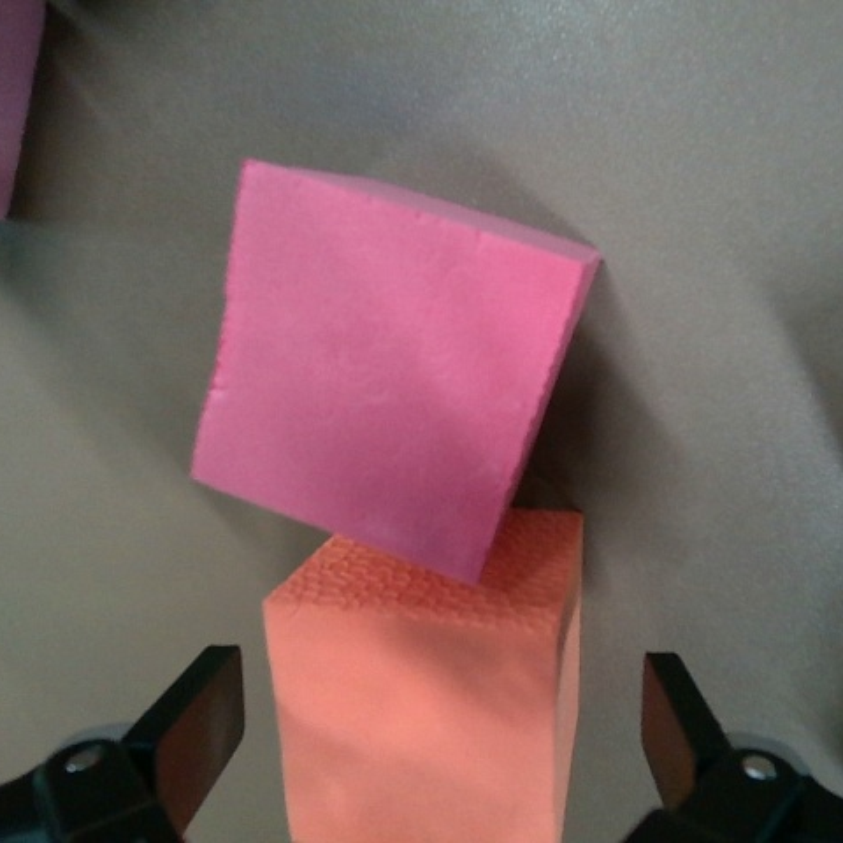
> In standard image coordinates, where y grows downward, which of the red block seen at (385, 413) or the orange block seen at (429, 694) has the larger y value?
The orange block
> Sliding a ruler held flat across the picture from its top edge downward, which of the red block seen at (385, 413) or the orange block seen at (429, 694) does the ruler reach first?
The red block
